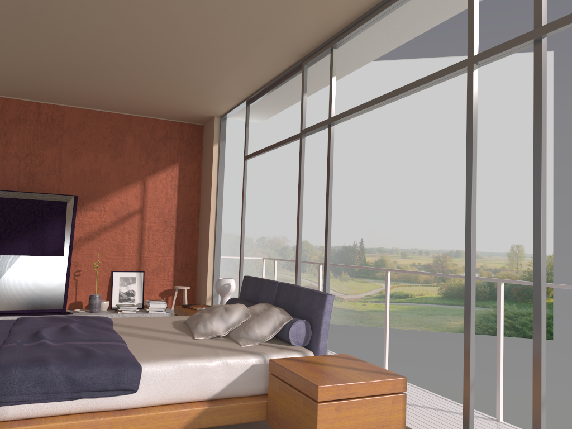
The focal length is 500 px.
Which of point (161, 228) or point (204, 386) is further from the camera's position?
point (161, 228)

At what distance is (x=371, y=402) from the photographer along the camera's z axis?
104 inches

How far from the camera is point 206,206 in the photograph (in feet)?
24.5

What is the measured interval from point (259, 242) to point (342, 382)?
2224cm

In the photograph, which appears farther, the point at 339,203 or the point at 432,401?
the point at 339,203

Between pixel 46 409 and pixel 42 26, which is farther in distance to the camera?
pixel 42 26

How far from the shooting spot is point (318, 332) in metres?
3.46

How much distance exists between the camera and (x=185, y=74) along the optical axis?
5.57 m

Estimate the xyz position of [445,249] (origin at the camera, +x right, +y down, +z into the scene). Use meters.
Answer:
(7.26, 1.61, 22.54)

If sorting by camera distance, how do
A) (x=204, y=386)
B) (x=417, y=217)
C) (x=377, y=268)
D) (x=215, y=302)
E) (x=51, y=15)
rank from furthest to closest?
(x=417, y=217)
(x=215, y=302)
(x=377, y=268)
(x=51, y=15)
(x=204, y=386)

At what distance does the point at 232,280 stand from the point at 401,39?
2.85 m

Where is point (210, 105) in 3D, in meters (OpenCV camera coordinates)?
(-1.03, -1.50, 6.82)

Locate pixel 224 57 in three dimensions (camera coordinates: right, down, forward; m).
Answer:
(-0.62, -1.60, 5.03)

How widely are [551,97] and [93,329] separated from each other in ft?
76.4

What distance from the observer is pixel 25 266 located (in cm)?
633

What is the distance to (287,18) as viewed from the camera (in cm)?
412

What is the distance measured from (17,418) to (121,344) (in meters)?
0.78

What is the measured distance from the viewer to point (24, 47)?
497cm

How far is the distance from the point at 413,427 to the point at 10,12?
4.56 meters

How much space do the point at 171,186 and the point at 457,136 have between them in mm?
18230

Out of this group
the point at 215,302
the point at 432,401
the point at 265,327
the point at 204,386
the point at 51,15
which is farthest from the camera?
the point at 215,302

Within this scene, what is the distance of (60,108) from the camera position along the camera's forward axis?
700 centimetres

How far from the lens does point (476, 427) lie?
3385 millimetres
